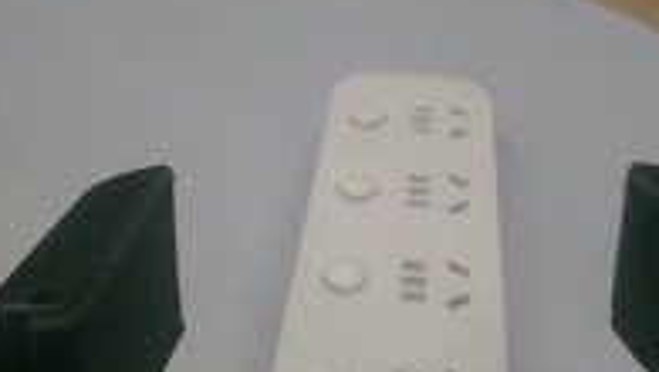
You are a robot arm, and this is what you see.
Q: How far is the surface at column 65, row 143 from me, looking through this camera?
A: Roughly 336 mm
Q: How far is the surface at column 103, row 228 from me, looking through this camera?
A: Roughly 82 mm
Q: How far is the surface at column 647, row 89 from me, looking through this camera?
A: Roughly 367 mm
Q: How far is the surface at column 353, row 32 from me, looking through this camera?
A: Roughly 408 mm
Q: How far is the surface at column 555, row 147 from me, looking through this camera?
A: Roughly 335 mm
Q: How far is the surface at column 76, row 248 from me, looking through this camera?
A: Roughly 78 mm
